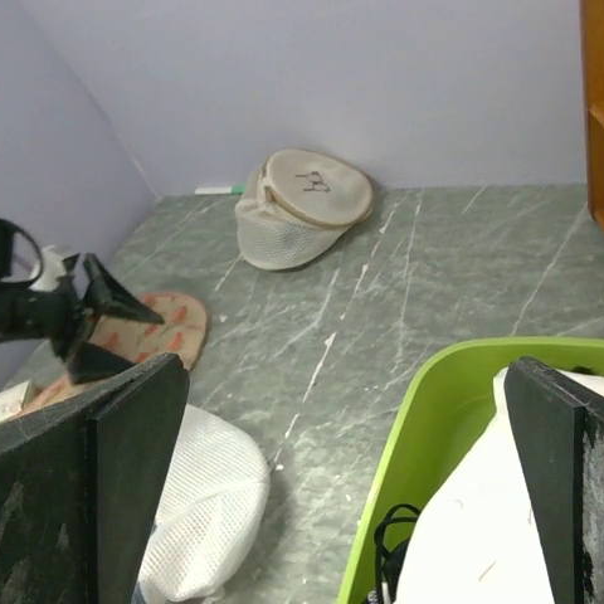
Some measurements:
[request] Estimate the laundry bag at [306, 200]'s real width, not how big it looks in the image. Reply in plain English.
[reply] Just about 196 mm.
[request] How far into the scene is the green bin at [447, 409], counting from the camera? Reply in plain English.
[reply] It's roughly 508 mm from the lens.
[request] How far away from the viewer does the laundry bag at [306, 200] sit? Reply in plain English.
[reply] 731 mm.
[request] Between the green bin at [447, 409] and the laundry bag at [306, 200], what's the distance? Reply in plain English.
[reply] Somewhere around 359 mm.
